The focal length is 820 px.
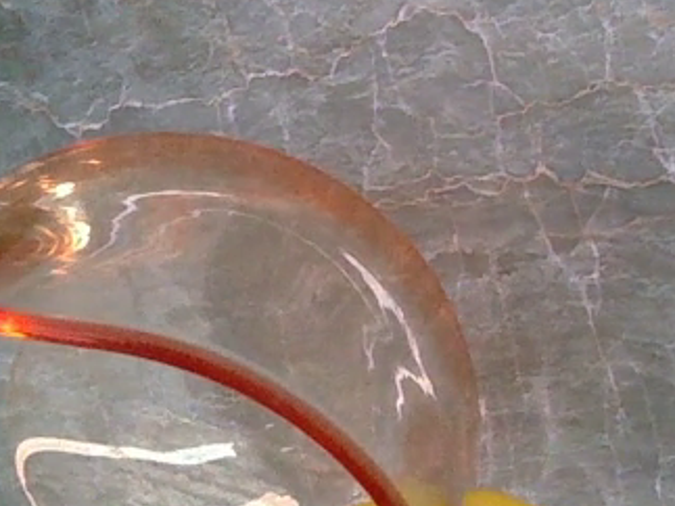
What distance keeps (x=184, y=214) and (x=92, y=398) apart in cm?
4.6

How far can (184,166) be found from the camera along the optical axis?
7.40 inches

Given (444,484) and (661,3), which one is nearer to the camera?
(661,3)

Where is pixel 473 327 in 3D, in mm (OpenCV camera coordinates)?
(29, 16, 172)

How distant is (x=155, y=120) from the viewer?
19.2cm

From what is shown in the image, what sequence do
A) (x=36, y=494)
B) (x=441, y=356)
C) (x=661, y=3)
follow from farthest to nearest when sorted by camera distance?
(x=36, y=494) > (x=441, y=356) > (x=661, y=3)

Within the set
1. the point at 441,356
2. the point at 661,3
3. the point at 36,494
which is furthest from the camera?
the point at 36,494

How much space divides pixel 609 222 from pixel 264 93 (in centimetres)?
8.0

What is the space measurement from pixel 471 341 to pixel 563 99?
0.178 feet

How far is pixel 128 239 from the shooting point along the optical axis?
0.190 meters

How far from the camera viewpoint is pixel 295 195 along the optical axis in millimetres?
180

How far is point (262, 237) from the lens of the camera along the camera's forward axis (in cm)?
18.1

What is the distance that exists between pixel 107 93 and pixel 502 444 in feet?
0.391

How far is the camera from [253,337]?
0.595ft

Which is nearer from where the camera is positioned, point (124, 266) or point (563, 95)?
point (563, 95)

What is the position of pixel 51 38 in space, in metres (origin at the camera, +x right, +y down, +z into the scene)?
(-0.066, -0.050, 0.198)

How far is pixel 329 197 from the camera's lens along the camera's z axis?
0.587ft

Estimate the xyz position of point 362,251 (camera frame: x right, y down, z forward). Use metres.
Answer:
(0.006, 0.000, 0.177)

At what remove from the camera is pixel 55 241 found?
196 mm

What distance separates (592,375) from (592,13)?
0.074m

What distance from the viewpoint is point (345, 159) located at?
0.584 feet

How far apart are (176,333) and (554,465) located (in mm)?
87
